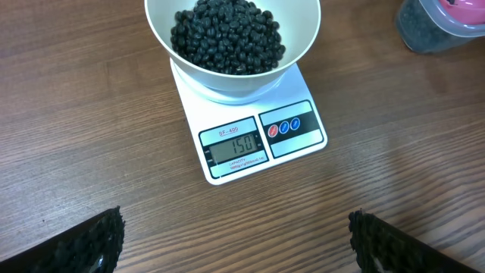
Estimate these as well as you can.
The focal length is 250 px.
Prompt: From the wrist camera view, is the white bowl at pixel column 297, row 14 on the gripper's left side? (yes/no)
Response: no

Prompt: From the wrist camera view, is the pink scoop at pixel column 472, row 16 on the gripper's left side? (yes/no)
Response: no

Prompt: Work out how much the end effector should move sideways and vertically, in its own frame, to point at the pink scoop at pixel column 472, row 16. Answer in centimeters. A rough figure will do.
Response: right 28 cm; up 7 cm

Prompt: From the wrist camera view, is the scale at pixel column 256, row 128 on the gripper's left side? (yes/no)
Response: no

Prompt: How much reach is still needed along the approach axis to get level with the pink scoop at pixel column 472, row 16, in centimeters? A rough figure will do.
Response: 27 cm

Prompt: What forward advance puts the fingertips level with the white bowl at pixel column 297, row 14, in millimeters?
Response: 237 mm

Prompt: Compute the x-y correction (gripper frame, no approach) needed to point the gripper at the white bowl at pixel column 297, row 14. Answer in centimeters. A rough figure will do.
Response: right 6 cm; up 7 cm

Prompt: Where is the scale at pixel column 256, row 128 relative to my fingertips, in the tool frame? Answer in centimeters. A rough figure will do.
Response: right 2 cm; down 4 cm; forward 19 cm

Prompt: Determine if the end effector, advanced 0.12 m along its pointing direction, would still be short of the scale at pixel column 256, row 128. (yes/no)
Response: yes

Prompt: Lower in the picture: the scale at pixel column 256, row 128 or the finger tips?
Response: the finger tips

